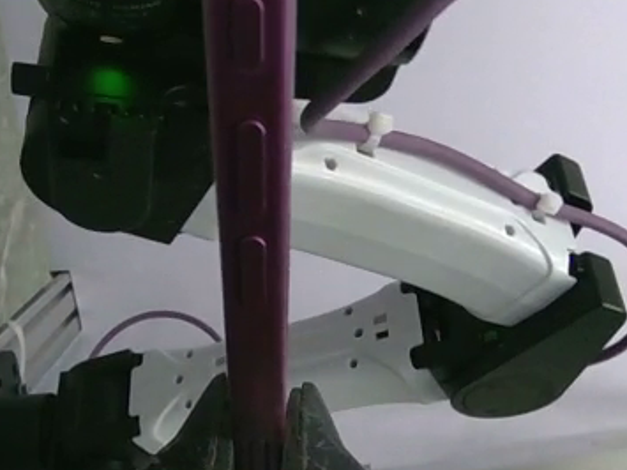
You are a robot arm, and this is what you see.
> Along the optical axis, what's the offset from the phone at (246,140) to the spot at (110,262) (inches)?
28.0 inches.
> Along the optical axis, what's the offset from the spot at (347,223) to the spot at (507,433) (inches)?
22.9 inches.
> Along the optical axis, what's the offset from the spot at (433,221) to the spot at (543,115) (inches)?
18.4 inches.
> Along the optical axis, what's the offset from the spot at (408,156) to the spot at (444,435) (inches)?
21.8 inches.
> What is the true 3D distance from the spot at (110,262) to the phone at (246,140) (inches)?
29.2 inches.
